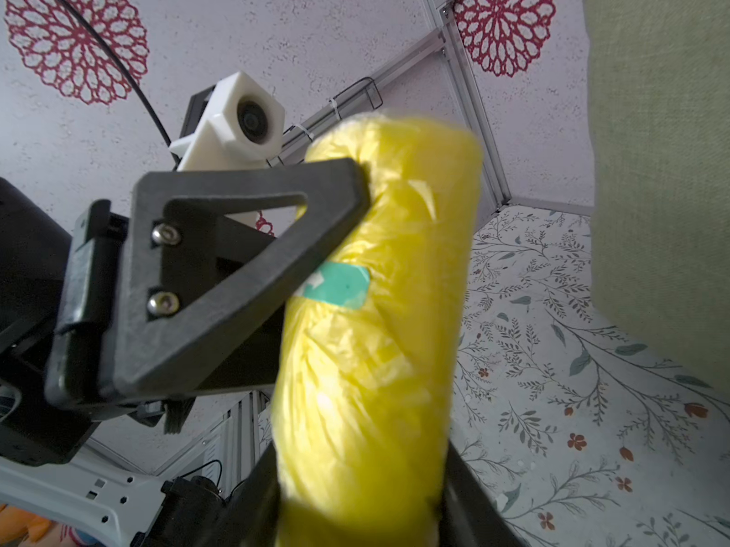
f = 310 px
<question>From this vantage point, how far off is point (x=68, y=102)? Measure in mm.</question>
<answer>451 millimeters.</answer>
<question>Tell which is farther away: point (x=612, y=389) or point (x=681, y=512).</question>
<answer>Point (x=612, y=389).</answer>
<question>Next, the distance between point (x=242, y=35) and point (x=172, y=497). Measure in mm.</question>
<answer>639 millimeters.</answer>
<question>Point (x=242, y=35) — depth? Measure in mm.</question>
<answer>506 millimeters.</answer>
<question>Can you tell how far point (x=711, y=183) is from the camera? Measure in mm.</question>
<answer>200 millimeters.</answer>
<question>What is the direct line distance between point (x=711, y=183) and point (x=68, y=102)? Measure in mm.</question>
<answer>744 millimeters.</answer>
